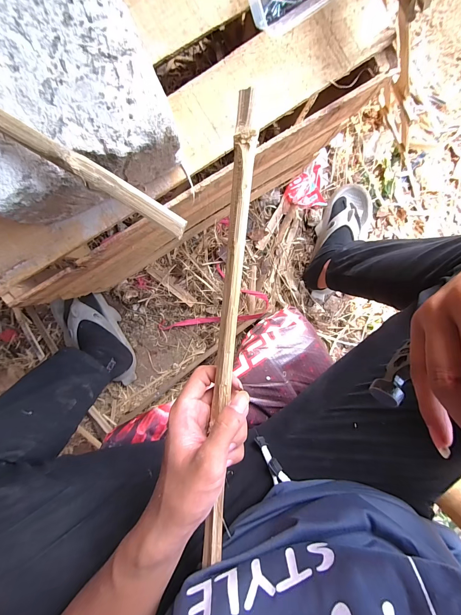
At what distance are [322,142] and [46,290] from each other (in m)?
0.522

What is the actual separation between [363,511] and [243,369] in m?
0.244

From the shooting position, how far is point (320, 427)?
1.146ft

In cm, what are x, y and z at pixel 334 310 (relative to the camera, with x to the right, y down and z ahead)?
(29.1, 0.8, 74.7)

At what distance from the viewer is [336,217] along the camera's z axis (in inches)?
25.23

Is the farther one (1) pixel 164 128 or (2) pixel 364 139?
(2) pixel 364 139

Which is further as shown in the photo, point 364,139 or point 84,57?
point 364,139

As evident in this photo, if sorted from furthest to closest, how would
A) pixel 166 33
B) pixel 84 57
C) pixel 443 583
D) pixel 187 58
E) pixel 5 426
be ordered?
1. pixel 187 58
2. pixel 5 426
3. pixel 166 33
4. pixel 84 57
5. pixel 443 583

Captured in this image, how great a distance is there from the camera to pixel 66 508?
27.7cm

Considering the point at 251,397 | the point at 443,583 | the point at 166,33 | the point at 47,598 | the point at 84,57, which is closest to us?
the point at 443,583

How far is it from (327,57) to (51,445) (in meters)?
0.634

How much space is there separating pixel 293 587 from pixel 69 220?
1.395 feet

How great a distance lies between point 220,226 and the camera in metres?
0.677

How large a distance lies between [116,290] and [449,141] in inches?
36.58

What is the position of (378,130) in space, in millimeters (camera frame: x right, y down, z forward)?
(372, -445, 671)

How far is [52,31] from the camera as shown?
22.0 cm

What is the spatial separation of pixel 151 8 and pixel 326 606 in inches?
22.94

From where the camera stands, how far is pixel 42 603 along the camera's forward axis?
0.821 ft

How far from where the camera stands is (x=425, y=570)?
0.187 metres

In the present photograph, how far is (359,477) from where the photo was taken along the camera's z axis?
12.80 inches

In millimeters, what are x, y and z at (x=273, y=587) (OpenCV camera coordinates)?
(34, 221, 210)

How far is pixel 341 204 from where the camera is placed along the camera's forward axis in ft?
2.164

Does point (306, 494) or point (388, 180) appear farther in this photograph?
point (388, 180)
